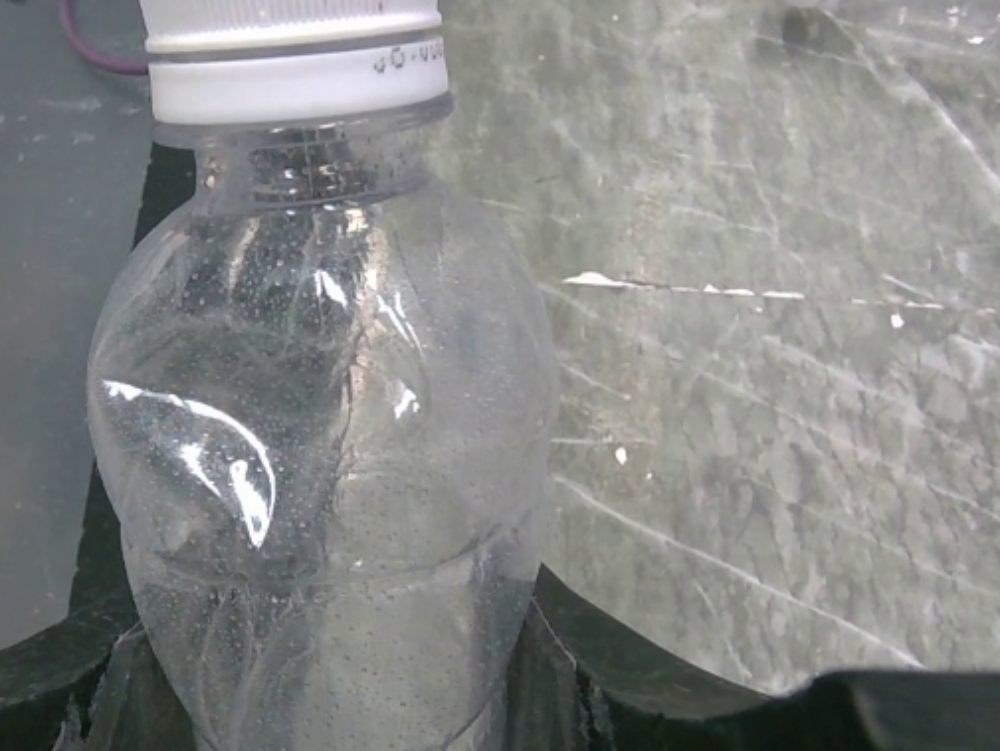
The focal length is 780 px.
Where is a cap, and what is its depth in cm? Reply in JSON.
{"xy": [250, 48], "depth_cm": 6.9}
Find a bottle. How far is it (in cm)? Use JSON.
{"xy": [321, 381], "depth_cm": 7.5}
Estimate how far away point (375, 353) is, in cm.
7.5
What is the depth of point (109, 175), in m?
0.41
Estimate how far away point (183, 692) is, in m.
0.09
